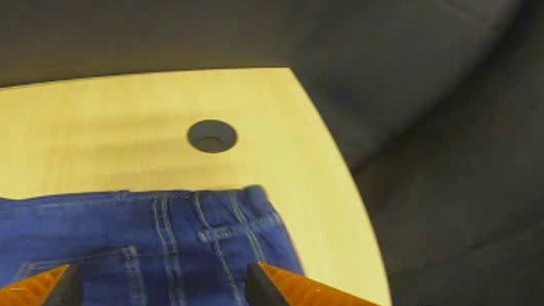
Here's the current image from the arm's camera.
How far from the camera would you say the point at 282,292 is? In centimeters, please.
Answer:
Looks like 12.2 cm.
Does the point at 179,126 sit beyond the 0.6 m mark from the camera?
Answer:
no
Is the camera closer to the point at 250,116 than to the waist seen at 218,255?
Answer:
no
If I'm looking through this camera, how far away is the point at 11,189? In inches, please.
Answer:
About 9.3 in.
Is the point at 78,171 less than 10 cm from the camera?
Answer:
no
